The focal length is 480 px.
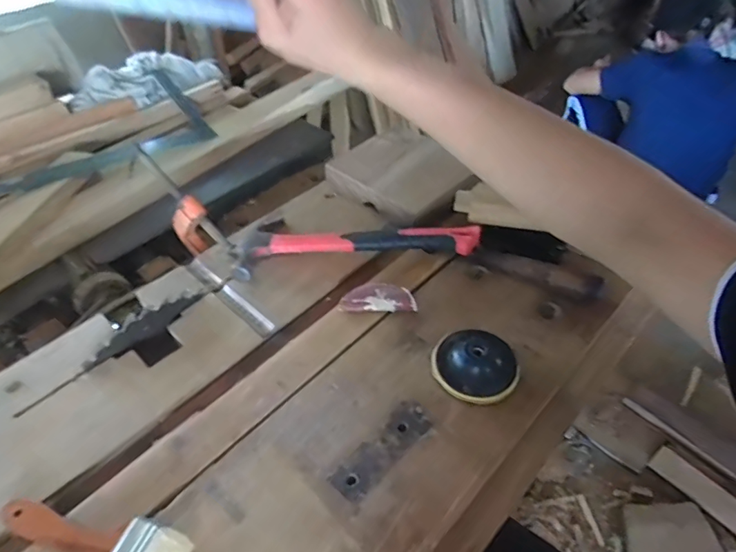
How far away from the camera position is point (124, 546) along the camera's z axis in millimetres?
413

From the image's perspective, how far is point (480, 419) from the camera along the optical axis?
491 millimetres

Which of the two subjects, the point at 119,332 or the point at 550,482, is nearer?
the point at 119,332

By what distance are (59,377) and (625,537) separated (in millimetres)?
1288

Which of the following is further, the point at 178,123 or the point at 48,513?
the point at 178,123

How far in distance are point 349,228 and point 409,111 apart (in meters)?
0.367

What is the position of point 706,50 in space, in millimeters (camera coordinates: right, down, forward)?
(976, -650, 1382)

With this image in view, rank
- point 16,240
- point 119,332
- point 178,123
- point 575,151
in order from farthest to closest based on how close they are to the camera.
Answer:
point 178,123
point 16,240
point 119,332
point 575,151

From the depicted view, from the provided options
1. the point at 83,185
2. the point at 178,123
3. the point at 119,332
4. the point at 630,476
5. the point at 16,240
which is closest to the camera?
the point at 119,332

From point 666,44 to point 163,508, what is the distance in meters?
1.775

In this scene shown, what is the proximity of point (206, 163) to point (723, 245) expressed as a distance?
918 millimetres

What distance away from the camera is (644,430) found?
4.388 feet

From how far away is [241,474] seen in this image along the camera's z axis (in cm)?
46.3

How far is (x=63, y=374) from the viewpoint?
1.812 ft

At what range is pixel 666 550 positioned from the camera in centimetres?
115.3

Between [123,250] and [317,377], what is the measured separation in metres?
0.487

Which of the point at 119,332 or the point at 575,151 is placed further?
the point at 119,332

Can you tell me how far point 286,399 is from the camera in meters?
0.518

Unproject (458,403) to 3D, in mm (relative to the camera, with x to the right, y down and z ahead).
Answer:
(95, 135, 505)

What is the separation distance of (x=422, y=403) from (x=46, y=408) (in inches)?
16.10

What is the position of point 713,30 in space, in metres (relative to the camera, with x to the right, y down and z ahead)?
(1.092, -0.777, 1.514)

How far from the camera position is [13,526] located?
16.96 inches

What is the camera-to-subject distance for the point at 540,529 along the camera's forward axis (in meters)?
1.213
